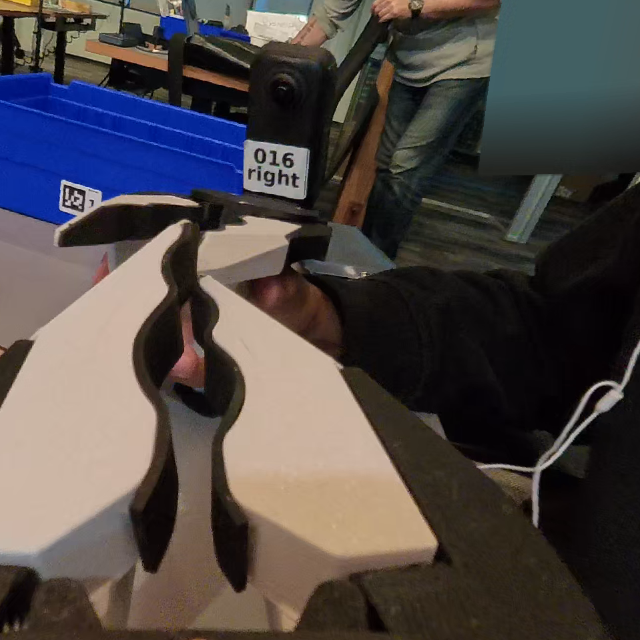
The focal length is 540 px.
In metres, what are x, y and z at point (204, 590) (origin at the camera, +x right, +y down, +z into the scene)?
(-0.049, 0.111, 0.219)

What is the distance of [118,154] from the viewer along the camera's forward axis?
1.416 ft

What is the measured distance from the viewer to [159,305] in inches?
4.05

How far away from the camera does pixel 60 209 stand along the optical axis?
0.463 m

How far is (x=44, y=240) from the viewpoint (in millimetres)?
436

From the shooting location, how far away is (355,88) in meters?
3.741

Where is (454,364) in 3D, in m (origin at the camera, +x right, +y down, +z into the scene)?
(0.087, 0.029, 0.400)

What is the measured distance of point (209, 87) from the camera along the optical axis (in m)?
1.606

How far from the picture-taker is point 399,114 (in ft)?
7.165

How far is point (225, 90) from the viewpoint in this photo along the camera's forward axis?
5.293ft

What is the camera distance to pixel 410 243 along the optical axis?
3390mm
